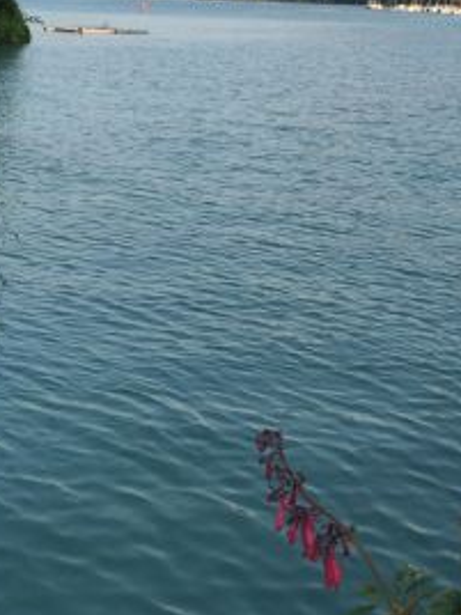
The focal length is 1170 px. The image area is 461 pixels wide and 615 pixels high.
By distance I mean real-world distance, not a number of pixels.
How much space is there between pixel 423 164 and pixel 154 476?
2678 cm

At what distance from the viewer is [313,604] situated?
404 inches

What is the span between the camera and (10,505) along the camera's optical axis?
11.9 meters

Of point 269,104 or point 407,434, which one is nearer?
point 407,434

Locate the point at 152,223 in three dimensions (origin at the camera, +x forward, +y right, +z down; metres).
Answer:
(26.66, -1.77, -1.90)

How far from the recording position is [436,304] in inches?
805

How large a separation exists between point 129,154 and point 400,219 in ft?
38.2

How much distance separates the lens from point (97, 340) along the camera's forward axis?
17.6 meters

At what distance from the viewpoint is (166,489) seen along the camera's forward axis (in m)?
12.4

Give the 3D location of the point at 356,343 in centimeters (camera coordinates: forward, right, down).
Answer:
(1794, 193, 55)

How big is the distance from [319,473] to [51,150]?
1005 inches

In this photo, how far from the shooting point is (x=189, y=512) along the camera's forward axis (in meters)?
11.9

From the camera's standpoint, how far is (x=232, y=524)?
1169 cm

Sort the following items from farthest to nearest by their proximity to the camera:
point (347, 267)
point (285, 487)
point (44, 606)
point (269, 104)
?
point (269, 104)
point (347, 267)
point (44, 606)
point (285, 487)

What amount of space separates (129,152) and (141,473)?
25.6m

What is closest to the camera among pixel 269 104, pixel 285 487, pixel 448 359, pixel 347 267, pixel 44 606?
pixel 285 487

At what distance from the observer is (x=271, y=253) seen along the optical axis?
24.0m

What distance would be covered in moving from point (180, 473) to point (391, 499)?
7.55 feet

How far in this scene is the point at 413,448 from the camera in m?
13.7

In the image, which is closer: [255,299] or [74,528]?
[74,528]

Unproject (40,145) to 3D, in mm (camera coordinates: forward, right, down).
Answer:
(37247, -6040, -5125)

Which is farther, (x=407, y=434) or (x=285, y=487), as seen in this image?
(x=407, y=434)

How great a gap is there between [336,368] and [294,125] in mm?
31563
